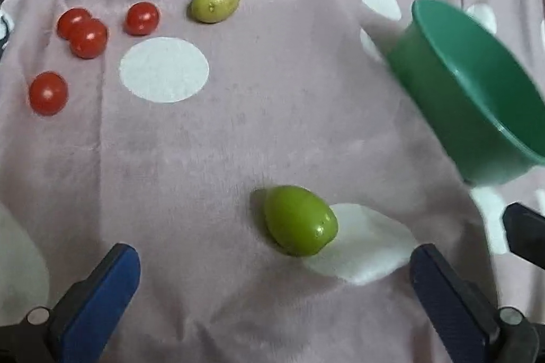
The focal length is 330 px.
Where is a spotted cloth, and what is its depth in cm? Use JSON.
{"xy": [182, 147], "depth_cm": 19.7}
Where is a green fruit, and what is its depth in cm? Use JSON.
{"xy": [300, 220], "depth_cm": 16.3}
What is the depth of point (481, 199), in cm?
26.0
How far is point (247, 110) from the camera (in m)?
0.23
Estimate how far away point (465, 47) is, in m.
0.33
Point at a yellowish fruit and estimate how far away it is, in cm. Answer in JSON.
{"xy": [215, 1], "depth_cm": 25.2}
